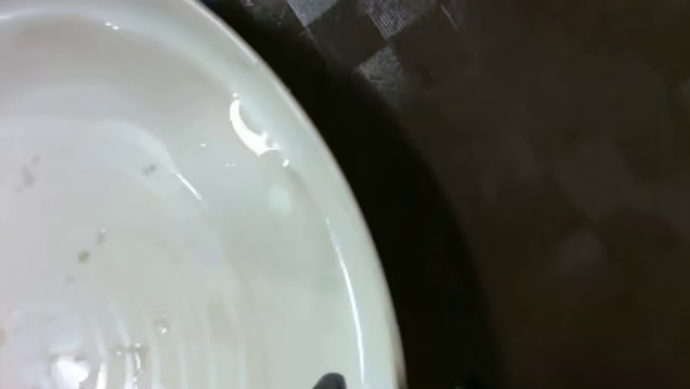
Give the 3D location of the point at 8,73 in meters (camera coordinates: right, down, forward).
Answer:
(-0.075, -0.027, 0.139)

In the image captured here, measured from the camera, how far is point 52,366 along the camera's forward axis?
14.3 cm

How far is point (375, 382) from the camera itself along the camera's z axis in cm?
11.5

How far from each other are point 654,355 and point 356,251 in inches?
2.31

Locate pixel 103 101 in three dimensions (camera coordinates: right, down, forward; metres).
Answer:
(-0.052, -0.020, 0.132)

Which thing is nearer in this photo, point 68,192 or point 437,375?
point 437,375

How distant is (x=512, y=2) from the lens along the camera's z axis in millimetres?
108

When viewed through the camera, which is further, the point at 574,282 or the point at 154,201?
the point at 154,201

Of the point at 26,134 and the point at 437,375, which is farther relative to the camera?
the point at 26,134

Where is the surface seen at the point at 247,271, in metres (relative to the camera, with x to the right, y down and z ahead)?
(-0.020, 0.016, 0.125)

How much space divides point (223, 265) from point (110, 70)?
4.8 cm

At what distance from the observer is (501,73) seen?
0.360 feet

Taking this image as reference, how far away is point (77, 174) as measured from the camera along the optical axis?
5.39 inches

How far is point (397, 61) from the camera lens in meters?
0.116

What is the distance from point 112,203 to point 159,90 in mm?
28

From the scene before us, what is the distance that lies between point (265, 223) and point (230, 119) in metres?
0.022

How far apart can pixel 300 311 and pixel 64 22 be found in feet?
0.262

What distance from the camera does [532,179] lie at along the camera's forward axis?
0.109 metres

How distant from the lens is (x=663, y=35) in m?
0.099

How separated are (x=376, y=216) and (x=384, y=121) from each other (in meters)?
0.019

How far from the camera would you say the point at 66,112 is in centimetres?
13.6
